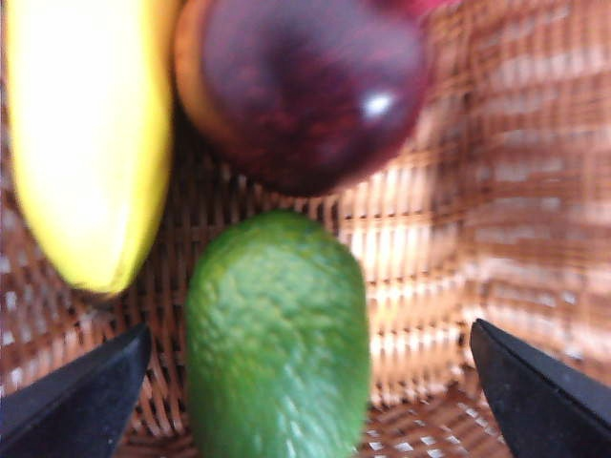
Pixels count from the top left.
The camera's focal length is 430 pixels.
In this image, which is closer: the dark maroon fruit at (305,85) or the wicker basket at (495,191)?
the dark maroon fruit
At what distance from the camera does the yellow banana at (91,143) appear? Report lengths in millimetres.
106 mm
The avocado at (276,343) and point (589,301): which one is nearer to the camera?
the avocado at (276,343)
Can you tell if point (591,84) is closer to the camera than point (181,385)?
yes
